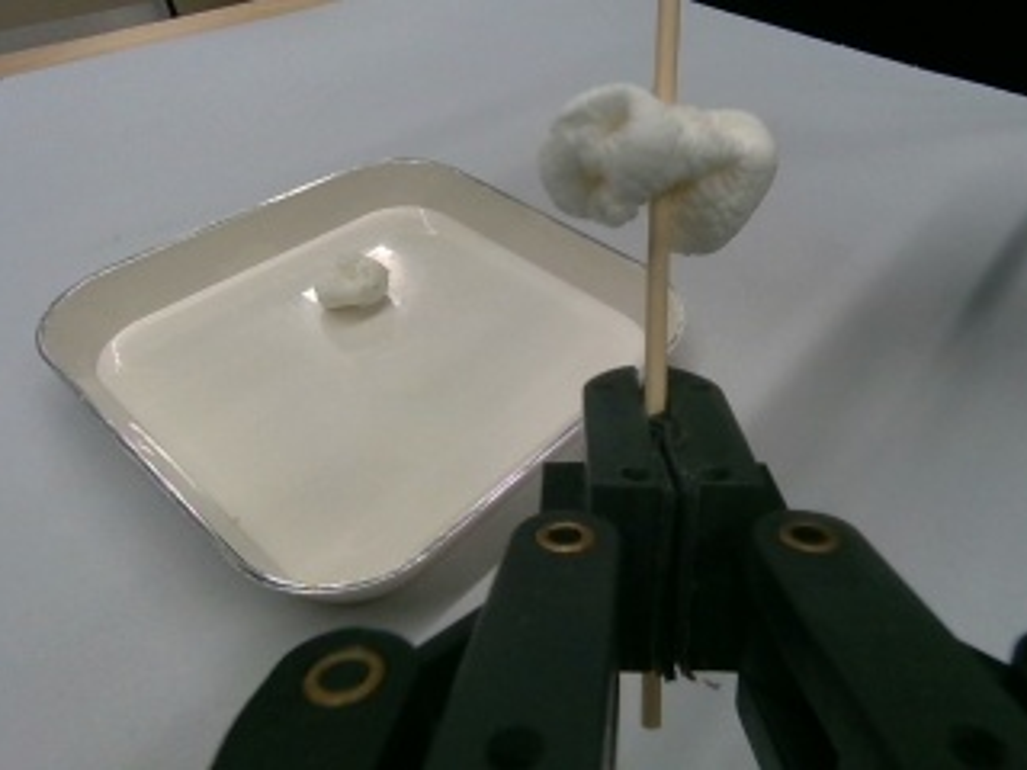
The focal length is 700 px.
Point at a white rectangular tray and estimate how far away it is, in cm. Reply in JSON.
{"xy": [335, 428], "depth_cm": 19.6}
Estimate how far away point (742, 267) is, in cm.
26.9
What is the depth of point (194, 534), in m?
0.172
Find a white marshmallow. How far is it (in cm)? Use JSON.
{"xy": [633, 149], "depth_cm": 9.4}
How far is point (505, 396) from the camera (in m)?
0.208
